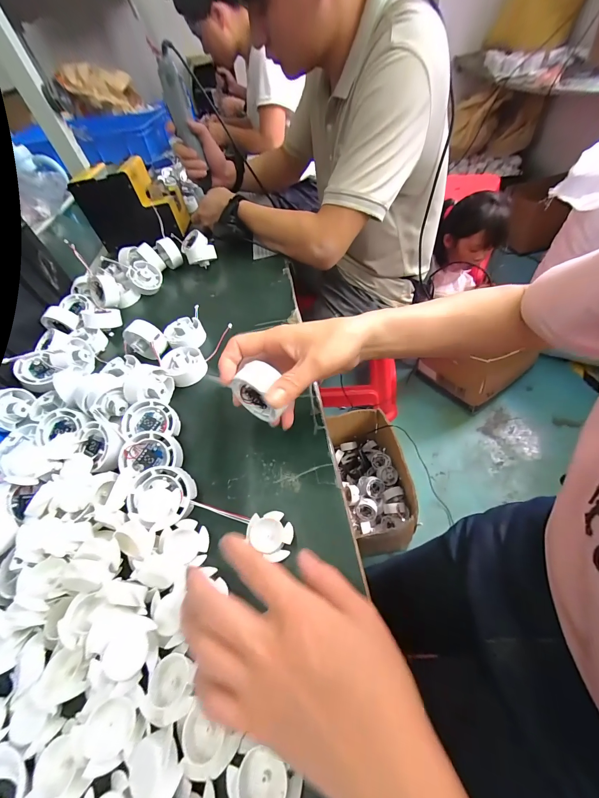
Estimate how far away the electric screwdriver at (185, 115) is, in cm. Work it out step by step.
Opposite edges: (161, 46), (209, 189)
True size across the line of sight ~ 29.2 cm
Apparent size = sqrt((209 - 161)**2 + (189 - 46)**2) = 151 px
Focal length ~ 310 px
Distance from the camera = focal length * true size / apparent size = 310 * 29.2 / 151 = 59.9 cm
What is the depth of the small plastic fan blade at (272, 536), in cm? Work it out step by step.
Opposite edges: (273, 510), (273, 562)
True size across the line of sight ~ 4.4 cm
Apparent size = 562 - 510 = 52 px
Distance from the camera = focal length * true size / apparent size = 310 * 4.4 / 52 = 26.2 cm
